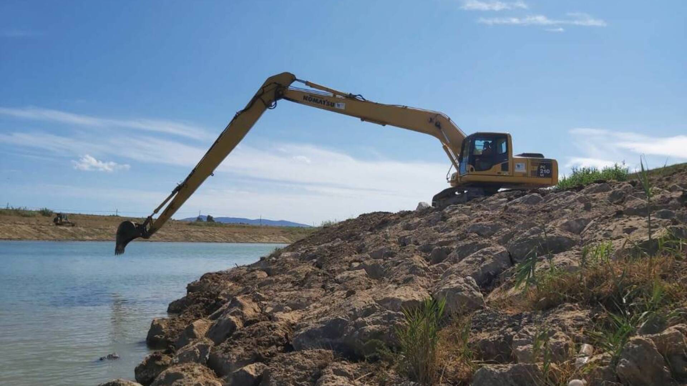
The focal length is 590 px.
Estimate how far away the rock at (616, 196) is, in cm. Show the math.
Edge pixels: (607, 198), (627, 193)
Actual size: about 37.5 cm
Size in the image = sqrt((627 - 607)^2 + (198 - 193)^2) = 21 px
Depth = focal length * actual size / size in the image = 590 * 37.5 / 21 = 1053.6 cm
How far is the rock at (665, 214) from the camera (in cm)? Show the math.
Edge pixels: (653, 214), (675, 214)
Actual size: about 31.5 cm
Size in the image = 675 - 653 = 22 px
Depth = focal length * actual size / size in the image = 590 * 31.5 / 22 = 844.8 cm
